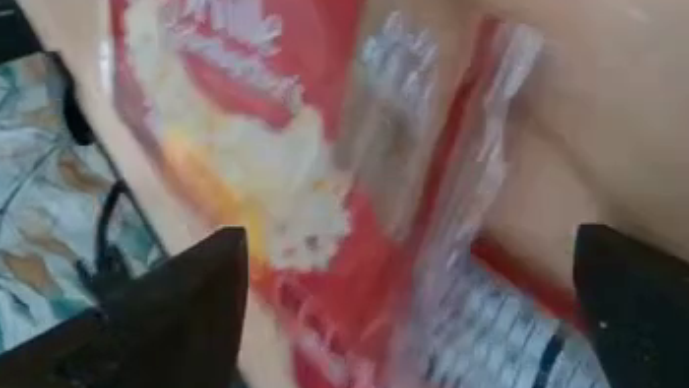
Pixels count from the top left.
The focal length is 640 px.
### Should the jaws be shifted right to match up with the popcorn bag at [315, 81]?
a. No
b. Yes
a. No

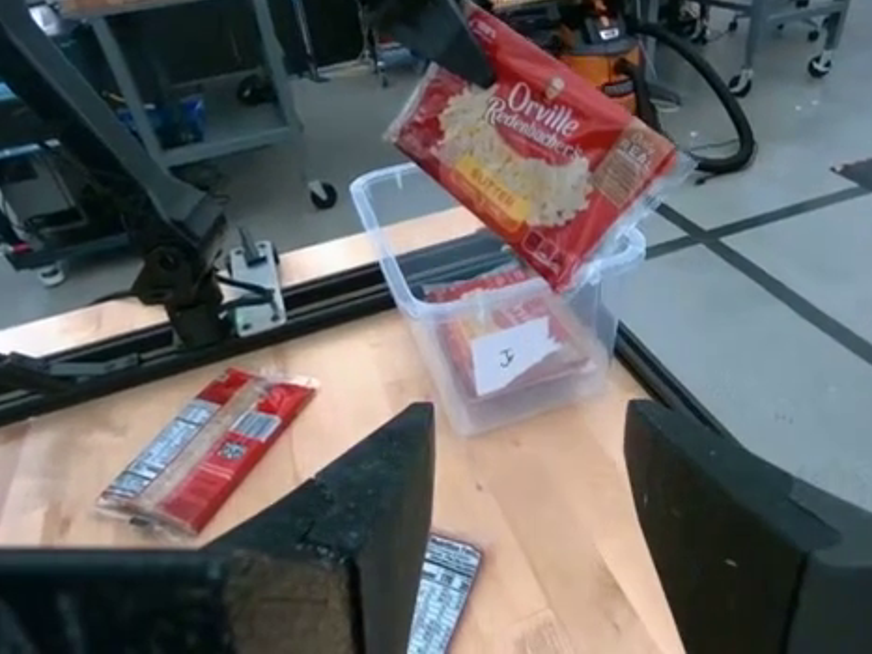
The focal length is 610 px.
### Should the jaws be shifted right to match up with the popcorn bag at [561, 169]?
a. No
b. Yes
b. Yes

